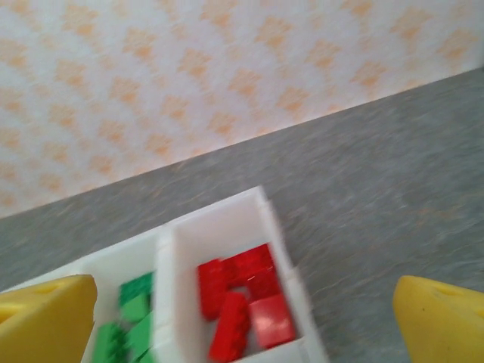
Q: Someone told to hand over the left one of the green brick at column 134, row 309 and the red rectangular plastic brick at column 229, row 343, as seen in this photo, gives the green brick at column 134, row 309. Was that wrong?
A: no
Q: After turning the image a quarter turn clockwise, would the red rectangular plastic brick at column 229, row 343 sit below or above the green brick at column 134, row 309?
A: below
